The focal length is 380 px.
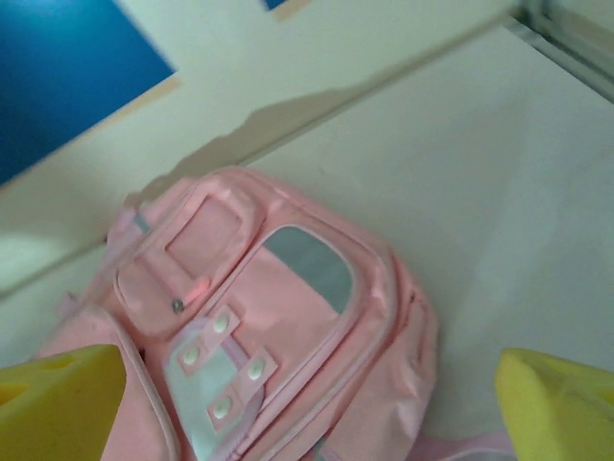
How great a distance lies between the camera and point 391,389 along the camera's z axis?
0.199 m

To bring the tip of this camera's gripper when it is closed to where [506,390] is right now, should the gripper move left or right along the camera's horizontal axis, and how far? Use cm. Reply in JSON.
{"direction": "right", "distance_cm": 4.7}

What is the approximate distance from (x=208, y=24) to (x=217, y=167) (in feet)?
0.619

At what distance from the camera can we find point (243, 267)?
319 millimetres

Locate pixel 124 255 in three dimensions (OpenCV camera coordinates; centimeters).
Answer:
(-19.6, 2.7, 40.6)

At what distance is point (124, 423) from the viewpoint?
26.9cm

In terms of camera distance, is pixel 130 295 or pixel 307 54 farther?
pixel 307 54

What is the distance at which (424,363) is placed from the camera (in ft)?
0.680

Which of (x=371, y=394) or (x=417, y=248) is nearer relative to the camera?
(x=371, y=394)

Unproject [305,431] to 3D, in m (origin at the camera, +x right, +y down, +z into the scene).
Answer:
(0.000, 0.117, 0.217)

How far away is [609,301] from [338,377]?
0.562 ft

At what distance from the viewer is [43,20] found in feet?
1.213

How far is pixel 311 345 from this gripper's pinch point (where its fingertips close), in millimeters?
155

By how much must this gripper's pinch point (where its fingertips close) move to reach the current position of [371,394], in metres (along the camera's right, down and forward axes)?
(0.035, 0.055, 0.109)

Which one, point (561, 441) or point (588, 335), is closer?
point (561, 441)

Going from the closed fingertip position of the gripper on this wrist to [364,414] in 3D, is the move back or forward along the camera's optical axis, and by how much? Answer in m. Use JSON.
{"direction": "forward", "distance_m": 0.105}

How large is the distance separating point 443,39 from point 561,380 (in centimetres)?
47.0

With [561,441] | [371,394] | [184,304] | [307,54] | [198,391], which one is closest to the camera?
[561,441]

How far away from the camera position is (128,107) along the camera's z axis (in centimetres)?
44.8

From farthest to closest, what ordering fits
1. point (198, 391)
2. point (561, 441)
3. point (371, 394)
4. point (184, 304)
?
point (184, 304) → point (198, 391) → point (371, 394) → point (561, 441)

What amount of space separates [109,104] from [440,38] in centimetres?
40.1

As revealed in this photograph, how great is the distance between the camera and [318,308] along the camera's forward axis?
0.846 feet

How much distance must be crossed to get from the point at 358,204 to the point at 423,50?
234 millimetres

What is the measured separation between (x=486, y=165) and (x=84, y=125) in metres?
0.450

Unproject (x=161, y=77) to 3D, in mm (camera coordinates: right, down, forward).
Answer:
(-164, -175, 429)

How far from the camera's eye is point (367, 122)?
1.387ft

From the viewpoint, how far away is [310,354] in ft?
0.781
